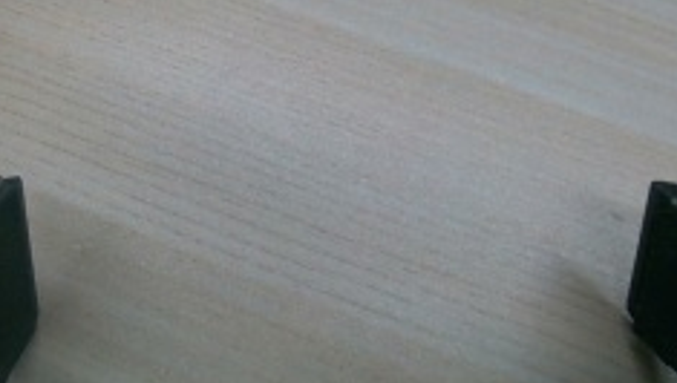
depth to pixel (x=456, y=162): 113 mm.
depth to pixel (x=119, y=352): 93 mm.
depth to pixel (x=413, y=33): 123 mm.
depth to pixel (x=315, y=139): 112 mm.
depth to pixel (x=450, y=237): 107 mm.
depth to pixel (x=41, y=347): 92 mm.
